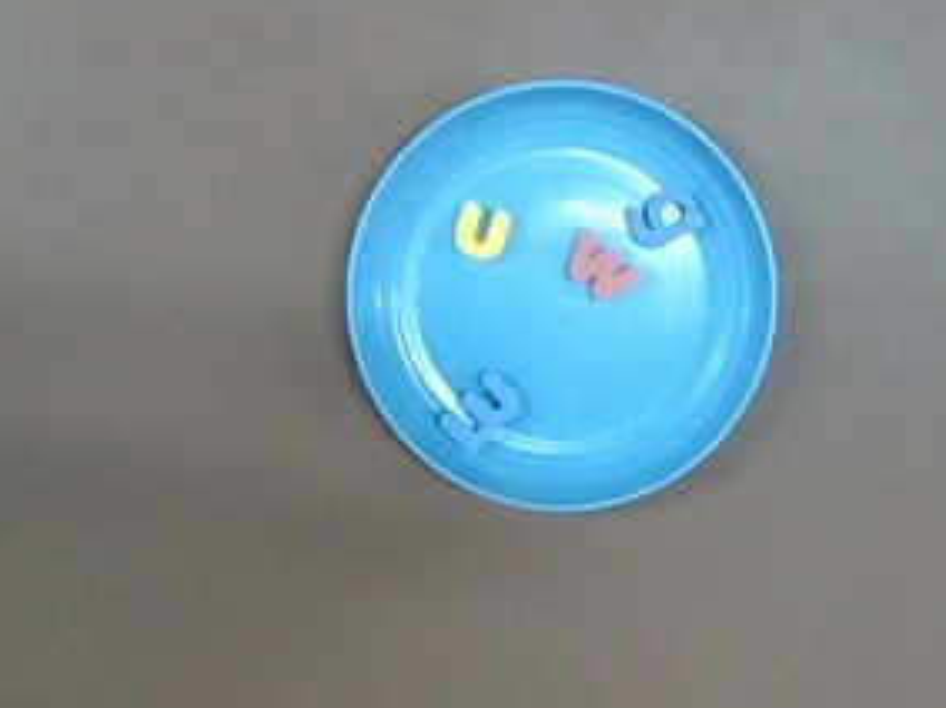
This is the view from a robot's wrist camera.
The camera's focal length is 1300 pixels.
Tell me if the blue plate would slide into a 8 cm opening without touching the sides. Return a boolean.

False

